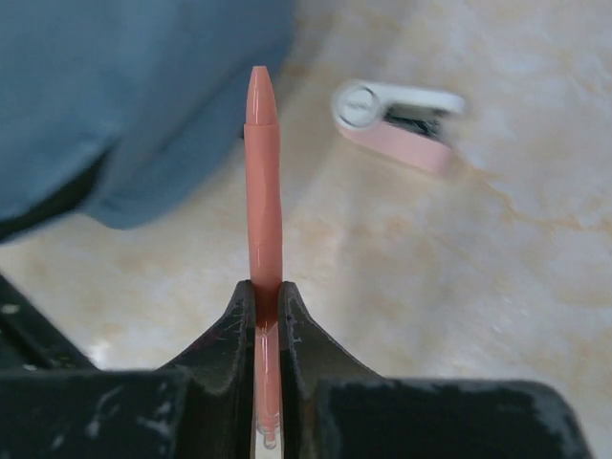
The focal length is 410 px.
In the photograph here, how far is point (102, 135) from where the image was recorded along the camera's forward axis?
0.191 m

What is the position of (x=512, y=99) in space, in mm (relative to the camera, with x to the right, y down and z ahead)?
(111, -70, 228)

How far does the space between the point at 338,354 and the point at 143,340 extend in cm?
24.1

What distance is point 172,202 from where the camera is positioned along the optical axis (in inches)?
9.60

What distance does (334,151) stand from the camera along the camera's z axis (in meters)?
0.251

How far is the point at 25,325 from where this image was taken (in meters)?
0.312

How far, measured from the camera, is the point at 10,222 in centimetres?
18.9

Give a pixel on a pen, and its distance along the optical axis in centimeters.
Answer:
(263, 190), 12.6 centimeters

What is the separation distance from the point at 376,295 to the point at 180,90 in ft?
0.511

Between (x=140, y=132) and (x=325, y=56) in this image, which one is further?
(x=325, y=56)

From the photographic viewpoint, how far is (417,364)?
0.798ft

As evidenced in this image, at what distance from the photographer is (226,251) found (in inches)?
10.61

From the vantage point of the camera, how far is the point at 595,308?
22.1 cm

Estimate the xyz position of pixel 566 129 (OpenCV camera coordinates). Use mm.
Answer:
(136, -52, 222)

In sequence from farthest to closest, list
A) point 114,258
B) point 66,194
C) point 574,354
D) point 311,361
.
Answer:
point 114,258 > point 574,354 > point 66,194 > point 311,361

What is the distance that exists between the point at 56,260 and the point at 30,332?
0.065 metres

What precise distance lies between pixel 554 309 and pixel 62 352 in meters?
0.331

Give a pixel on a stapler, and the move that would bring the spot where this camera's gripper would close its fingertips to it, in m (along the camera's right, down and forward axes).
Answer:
[398,120], offset (0.061, -0.079, 0.073)

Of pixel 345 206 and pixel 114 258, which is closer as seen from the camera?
pixel 345 206
